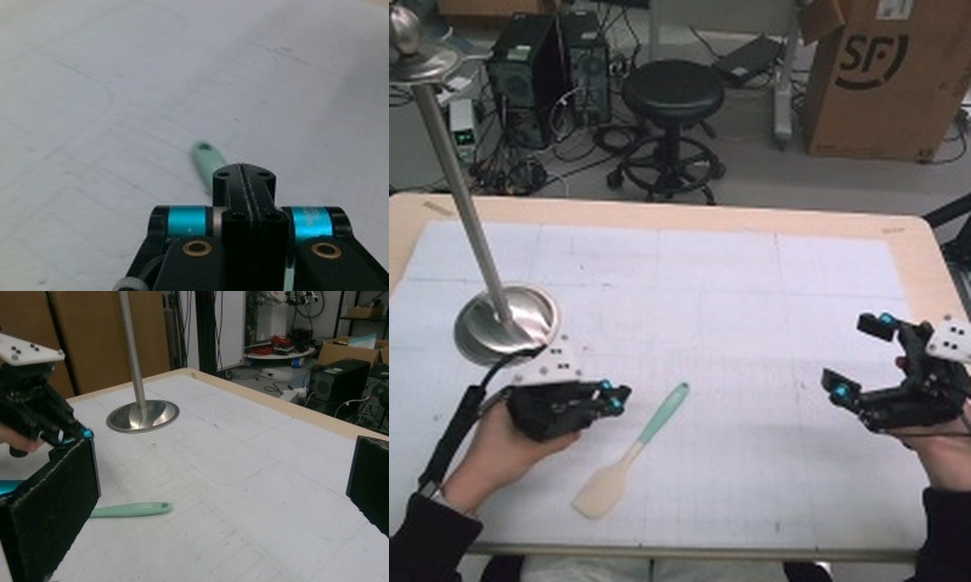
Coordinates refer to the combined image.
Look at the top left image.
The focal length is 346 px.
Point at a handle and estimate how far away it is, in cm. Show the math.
Location: (205, 156)
Opposite edges: (197, 171), (222, 157)
Apparent span = √((222 − 197)² + (171 − 157)²) = 29 px
True span ≈ 1.8 cm
Depth = focal length × true span ÷ apparent span = 346 × 1.8 ÷ 29 = 21.5 cm
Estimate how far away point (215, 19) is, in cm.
34.4
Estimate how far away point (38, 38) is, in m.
0.287
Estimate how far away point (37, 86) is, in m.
0.245
